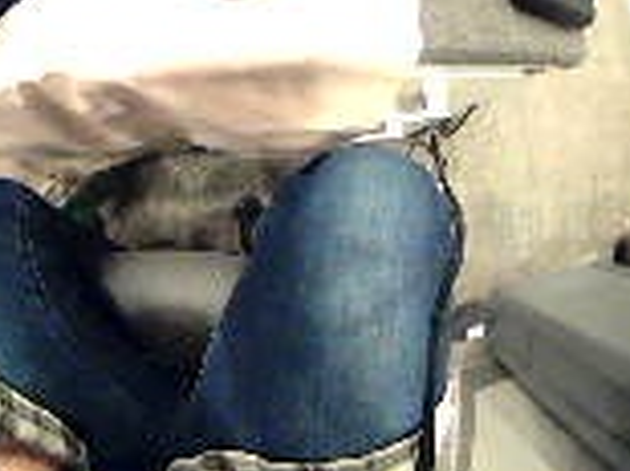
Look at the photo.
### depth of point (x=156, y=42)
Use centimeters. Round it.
15 cm

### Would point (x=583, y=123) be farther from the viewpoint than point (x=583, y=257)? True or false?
false

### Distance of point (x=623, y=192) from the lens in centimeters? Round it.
68 cm

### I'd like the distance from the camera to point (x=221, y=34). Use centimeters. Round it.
15 cm

